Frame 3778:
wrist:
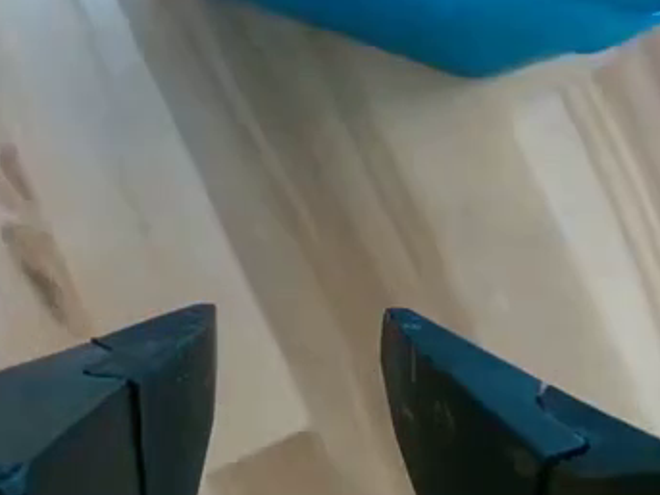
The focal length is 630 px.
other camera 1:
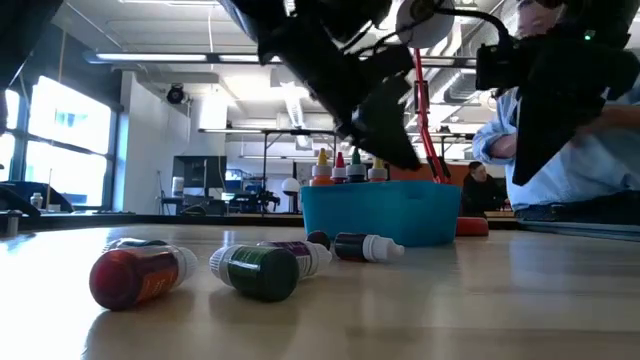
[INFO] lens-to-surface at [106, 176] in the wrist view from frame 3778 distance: 6.7 inches.
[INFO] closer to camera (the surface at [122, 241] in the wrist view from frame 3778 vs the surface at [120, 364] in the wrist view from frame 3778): The surface at [120, 364] in the wrist view from frame 3778.
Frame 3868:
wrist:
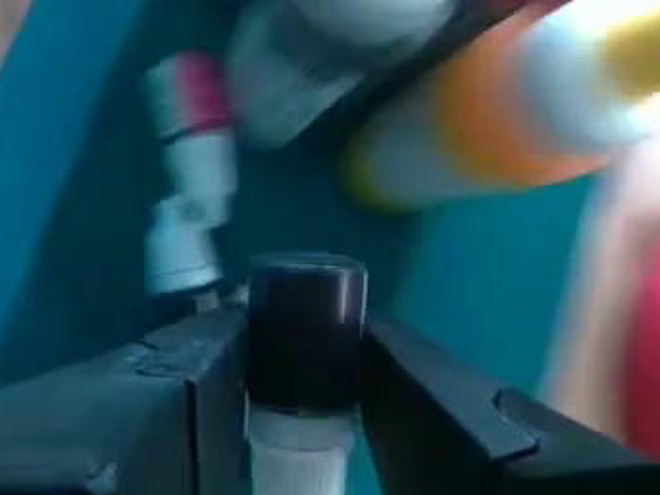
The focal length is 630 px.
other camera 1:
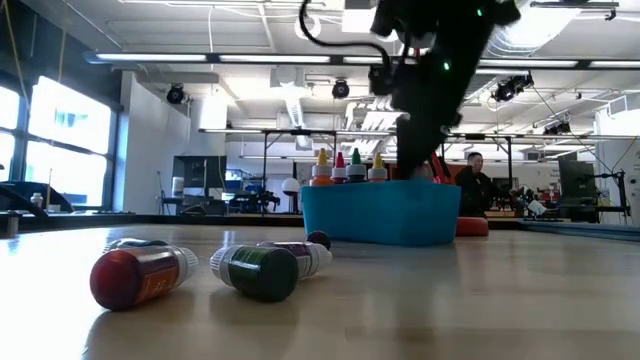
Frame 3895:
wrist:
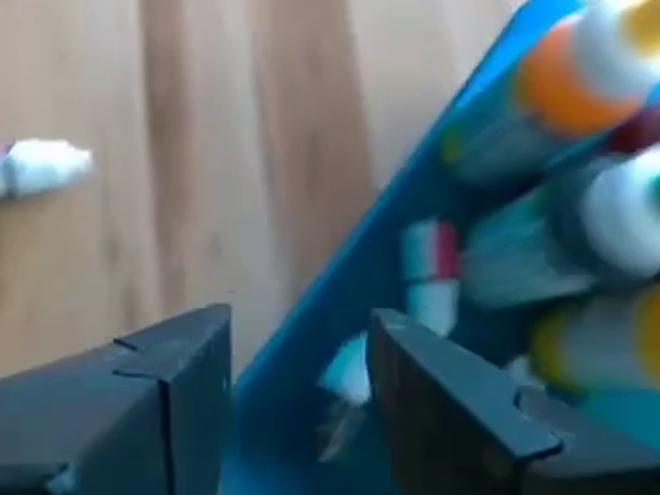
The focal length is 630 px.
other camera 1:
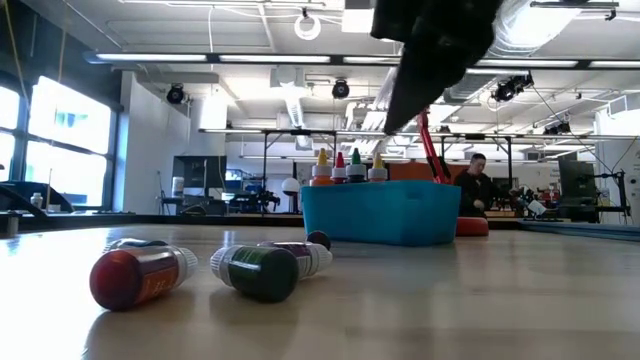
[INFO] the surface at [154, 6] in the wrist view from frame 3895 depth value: 9.6 inches.
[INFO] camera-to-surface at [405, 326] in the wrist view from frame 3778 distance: 3.9 inches.
